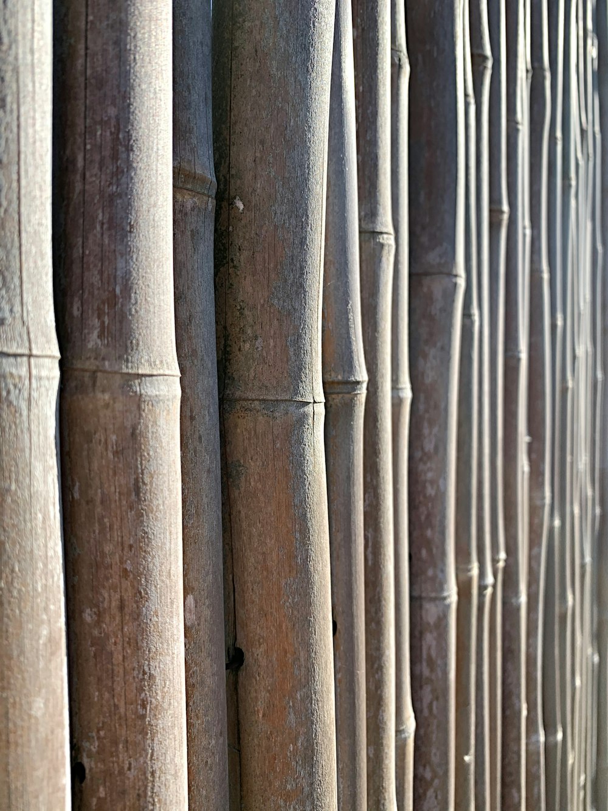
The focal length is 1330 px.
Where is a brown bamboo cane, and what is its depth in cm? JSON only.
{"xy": [500, 363], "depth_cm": 157.4}
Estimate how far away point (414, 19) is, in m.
1.379
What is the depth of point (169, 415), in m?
0.994
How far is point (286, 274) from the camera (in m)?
1.094
